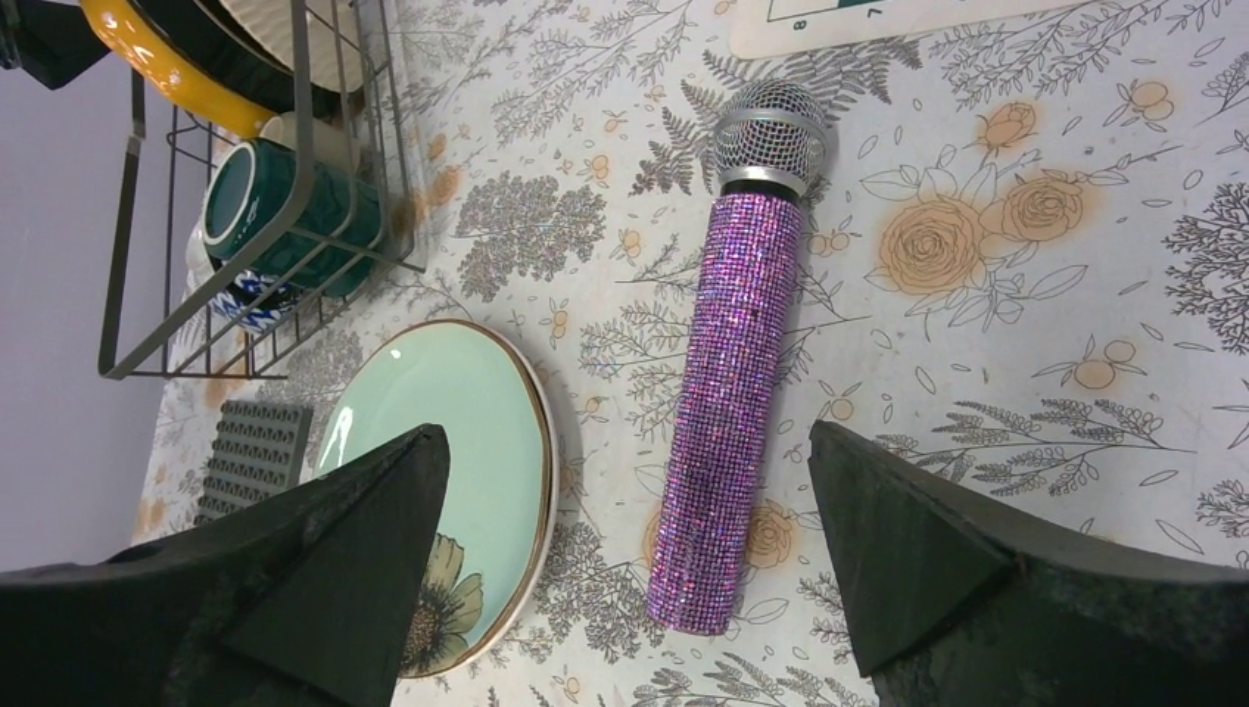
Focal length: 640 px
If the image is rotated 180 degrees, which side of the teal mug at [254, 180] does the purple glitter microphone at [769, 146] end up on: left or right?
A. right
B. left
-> B
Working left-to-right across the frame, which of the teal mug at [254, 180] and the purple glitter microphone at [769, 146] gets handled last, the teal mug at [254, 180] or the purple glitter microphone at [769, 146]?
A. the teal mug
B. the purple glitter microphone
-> B
